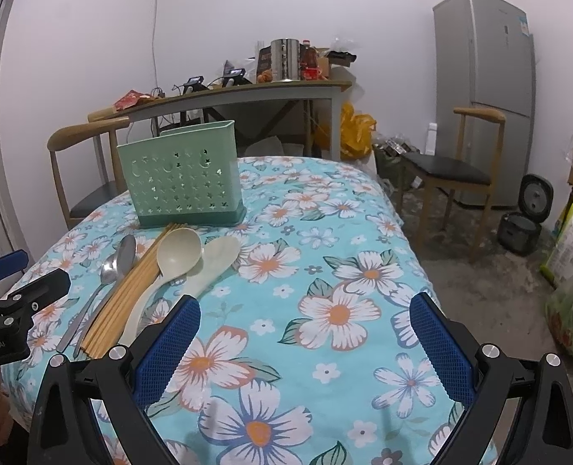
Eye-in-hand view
the spot at pixel (251,154) depth:
54.1 inches
the spot at pixel (492,71) depth:
39.3 inches
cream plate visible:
no
floor (x, y):
(515,293)
